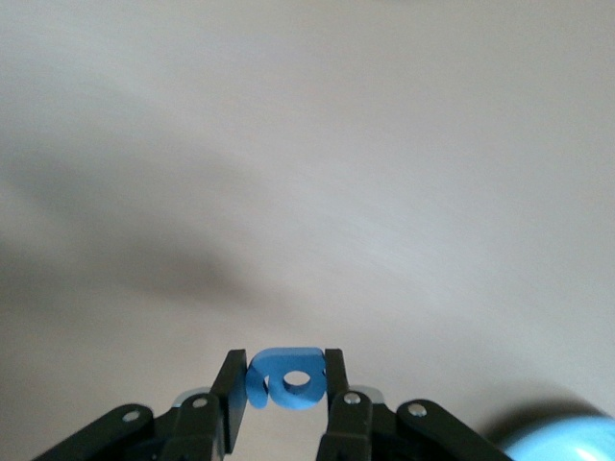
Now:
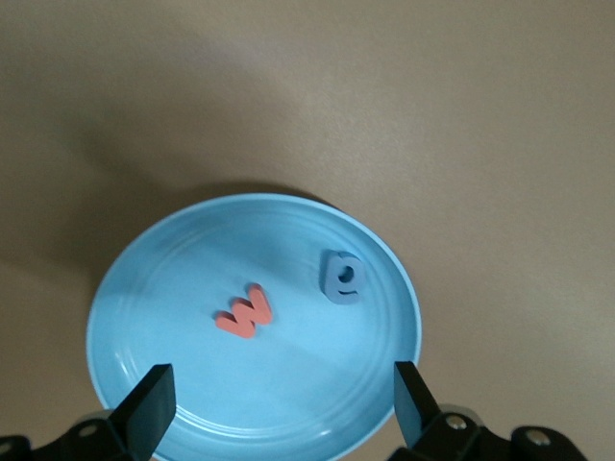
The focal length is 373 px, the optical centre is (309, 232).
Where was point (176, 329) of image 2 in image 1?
out of view
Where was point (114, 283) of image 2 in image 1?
out of view
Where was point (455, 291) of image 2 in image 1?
out of view
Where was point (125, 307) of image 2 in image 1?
out of view
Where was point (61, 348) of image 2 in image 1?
out of view
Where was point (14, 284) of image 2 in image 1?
out of view
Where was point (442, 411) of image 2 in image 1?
on the gripper
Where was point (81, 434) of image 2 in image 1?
on the gripper
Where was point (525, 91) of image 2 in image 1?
out of view
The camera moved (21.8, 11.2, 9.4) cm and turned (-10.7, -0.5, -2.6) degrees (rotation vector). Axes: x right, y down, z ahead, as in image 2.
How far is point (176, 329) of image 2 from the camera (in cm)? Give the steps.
Same point in image 1: out of view, so can't triangulate
Depth by eye ≈ 23.1 cm
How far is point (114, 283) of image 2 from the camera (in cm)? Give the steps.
Same point in image 1: out of view, so can't triangulate
Depth by eye ≈ 20.0 cm
